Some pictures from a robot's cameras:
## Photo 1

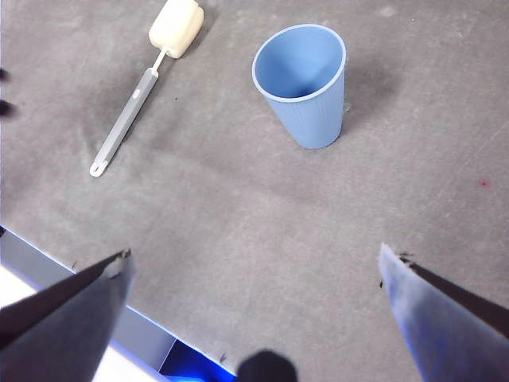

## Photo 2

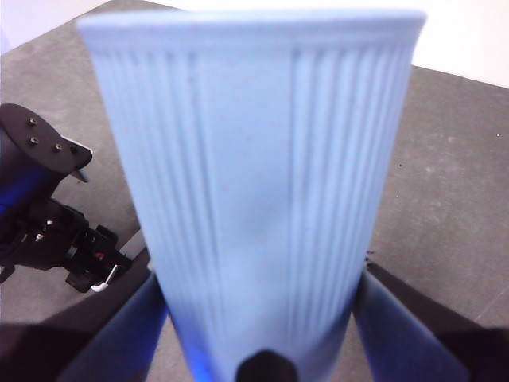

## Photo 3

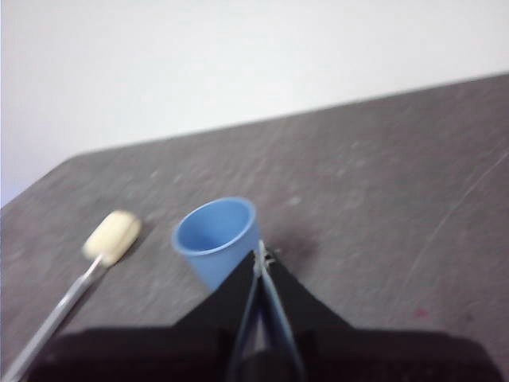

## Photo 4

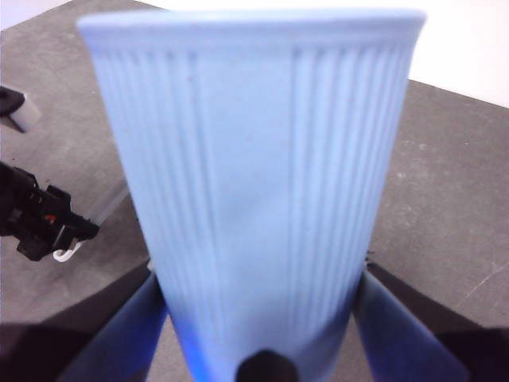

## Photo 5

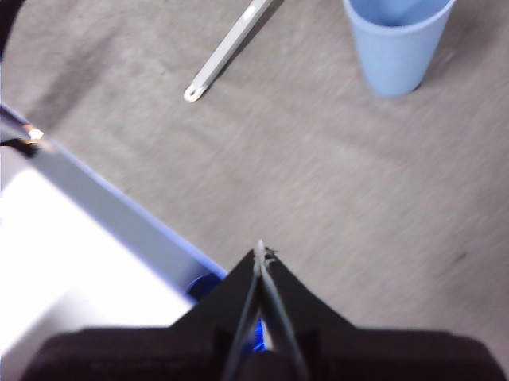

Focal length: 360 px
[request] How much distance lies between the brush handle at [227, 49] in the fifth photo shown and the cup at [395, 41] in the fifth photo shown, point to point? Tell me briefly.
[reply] Looks like 8.9in.
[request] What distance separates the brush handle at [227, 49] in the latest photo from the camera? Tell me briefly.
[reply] I'd say 17.2in.
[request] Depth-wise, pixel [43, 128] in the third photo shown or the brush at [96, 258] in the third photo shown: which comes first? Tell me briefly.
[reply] Pretty sure it's the brush at [96, 258] in the third photo shown.
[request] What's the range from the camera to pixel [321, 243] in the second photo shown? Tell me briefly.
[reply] 3.1in from the camera.
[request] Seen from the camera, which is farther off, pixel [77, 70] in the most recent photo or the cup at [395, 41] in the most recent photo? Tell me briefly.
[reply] It would be pixel [77, 70] in the most recent photo.
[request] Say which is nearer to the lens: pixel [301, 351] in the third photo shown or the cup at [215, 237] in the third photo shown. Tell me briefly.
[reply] It looks like pixel [301, 351] in the third photo shown is nearer.
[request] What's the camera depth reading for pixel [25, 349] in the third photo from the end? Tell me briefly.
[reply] That's 17.4in.
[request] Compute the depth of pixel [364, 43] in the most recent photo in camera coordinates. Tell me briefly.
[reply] It's roughly 11.6in from the lens.
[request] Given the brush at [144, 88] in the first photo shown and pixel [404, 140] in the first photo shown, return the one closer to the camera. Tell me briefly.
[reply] Pretty sure it's pixel [404, 140] in the first photo shown.
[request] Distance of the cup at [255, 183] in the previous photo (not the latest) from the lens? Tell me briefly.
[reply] 2.7in or so.
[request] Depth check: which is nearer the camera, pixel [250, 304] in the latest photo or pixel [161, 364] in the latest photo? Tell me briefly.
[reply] Pixel [161, 364] in the latest photo, by the look of it.
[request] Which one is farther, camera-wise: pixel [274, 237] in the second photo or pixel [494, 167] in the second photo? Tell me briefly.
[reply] Pixel [494, 167] in the second photo is further away.
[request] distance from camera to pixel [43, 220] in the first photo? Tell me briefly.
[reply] About 18.8in.
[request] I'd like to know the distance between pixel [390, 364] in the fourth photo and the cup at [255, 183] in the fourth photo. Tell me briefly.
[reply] roughly 2.5in
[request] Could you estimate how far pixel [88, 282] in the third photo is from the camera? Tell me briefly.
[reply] Around 20.0in.
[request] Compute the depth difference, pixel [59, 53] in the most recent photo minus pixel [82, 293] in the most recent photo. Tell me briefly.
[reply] Estimated 5.0in.
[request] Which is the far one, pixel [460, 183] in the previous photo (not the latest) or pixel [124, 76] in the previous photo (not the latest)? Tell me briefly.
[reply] Pixel [460, 183] in the previous photo (not the latest) is the farther one.
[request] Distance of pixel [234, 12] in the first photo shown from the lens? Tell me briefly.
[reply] Close to 20.5in.
